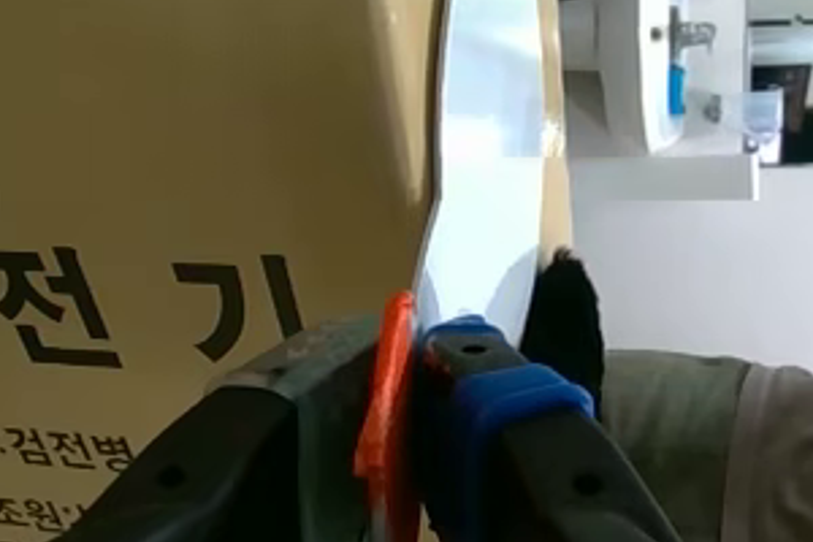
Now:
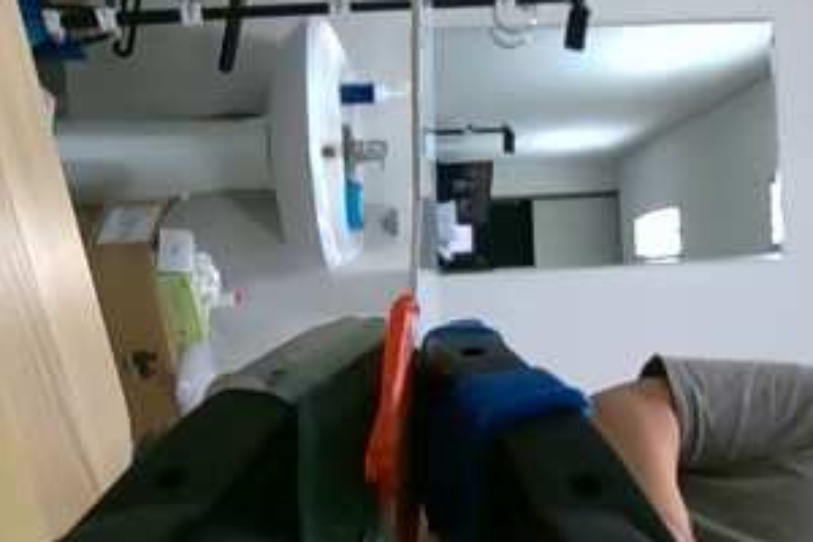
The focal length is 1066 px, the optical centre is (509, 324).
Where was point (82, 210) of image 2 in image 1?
hidden
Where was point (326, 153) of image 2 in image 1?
[653, 35]
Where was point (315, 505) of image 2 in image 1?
on the gripper
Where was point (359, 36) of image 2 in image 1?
out of view
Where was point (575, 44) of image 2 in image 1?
out of view
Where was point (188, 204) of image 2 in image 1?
hidden
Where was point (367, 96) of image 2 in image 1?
out of view
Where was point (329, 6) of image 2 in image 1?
out of view
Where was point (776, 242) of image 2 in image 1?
out of view
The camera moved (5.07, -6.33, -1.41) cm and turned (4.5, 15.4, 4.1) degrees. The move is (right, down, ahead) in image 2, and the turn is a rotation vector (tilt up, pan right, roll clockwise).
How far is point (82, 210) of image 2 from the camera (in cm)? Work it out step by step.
Match in image 1: hidden, so can't triangulate
Depth ≈ 215.3 cm
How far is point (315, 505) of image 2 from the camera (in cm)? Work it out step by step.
Match in image 1: it moves with the camera, so can't triangulate
Depth ≈ 10.3 cm
